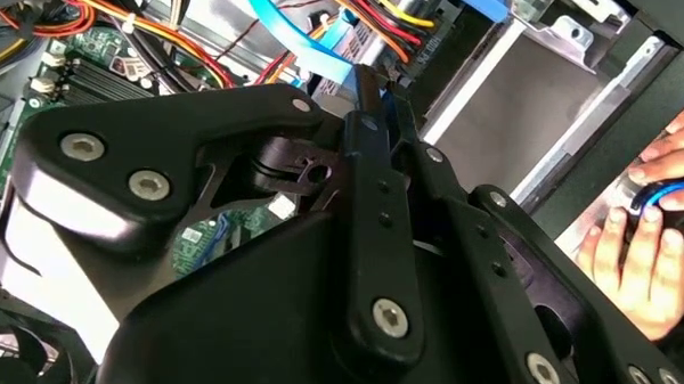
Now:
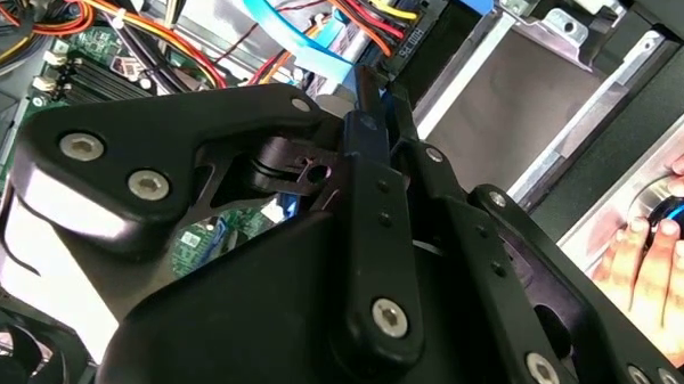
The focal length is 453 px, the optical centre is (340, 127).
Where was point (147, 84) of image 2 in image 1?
[148, 84]
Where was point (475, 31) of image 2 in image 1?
[487, 37]
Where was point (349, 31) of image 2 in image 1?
[359, 33]
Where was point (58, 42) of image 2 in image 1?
[55, 43]
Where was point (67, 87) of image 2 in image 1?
[65, 87]
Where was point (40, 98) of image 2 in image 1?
[37, 99]
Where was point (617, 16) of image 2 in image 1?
[622, 23]
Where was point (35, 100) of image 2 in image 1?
[32, 102]
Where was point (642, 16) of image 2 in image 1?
[644, 23]
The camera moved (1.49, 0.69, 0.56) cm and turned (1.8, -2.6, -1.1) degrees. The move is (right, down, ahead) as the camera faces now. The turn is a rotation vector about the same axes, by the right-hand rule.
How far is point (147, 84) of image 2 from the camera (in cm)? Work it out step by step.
Match in image 1: (148, 84)
Lens distortion: small
With the camera's turn undone = (148, 84) rotated by (-1.8, 2.6, 1.1) degrees = (173, 96)
Disparity in x = 173 − 147 = 26 px
Pixels from centre = 173 − 340 = -167 px
Depth = (focal length × move right − pixels from centre × move ahead) / disparity = (453 × 1.49 − (-167) × 0.56) / 26 = (674.97 − (-93.52)) / 26 = 768.49 / 26 = 29.6 cm
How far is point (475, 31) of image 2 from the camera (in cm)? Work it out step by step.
Match in image 1: (487, 37)
Lens distortion: small
With the camera's turn undone = (487, 37) rotated by (-1.8, 2.6, 1.1) degrees = (511, 53)
Disparity in x = 511 − 475 = 36 px
Pixels from centre = 511 − 340 = 171 px
Depth = (focal length × move right − pixels from centre × move ahead) / disparity = (453 × 1.49 − 171 × 0.56) / 36 = (674.97 − 95.76) / 36 = 579.21 / 36 = 16.1 cm
